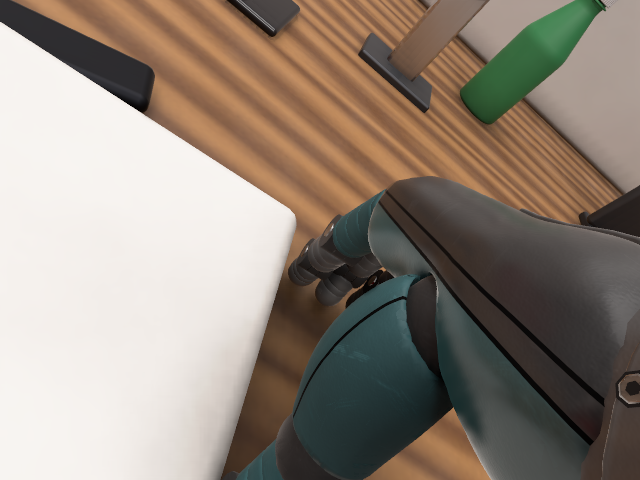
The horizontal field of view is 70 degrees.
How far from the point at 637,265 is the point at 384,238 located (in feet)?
0.202

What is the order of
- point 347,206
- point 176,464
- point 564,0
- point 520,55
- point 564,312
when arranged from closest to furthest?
1. point 564,312
2. point 176,464
3. point 347,206
4. point 520,55
5. point 564,0

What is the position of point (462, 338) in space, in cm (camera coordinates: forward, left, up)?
(7.2, -2.3, -1.6)

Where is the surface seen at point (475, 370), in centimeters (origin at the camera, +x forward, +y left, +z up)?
(6.8, -2.3, -2.0)

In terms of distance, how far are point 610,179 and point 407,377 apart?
2.928 ft

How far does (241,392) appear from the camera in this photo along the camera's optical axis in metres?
0.144

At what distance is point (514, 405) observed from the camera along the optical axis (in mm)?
61

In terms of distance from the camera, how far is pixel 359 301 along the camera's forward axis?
9.8 cm

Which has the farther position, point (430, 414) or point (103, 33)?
point (103, 33)

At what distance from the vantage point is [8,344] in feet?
0.369

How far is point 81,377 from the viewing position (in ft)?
0.387

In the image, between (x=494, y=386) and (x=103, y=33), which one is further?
(x=103, y=33)

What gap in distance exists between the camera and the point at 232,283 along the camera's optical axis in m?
0.163

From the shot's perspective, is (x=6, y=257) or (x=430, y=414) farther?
(x=6, y=257)

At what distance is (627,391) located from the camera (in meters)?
0.048

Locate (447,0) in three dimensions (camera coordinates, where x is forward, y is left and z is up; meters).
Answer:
(0.414, -0.116, 0.218)

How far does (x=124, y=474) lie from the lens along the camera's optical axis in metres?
0.112

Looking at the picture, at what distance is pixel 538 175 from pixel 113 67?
52.8 cm

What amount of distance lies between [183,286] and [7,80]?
3.60 inches

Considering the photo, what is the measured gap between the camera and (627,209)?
536 mm

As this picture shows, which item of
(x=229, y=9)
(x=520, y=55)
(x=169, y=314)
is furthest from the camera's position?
(x=520, y=55)

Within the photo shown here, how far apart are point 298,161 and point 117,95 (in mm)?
112

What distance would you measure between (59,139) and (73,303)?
0.198 feet
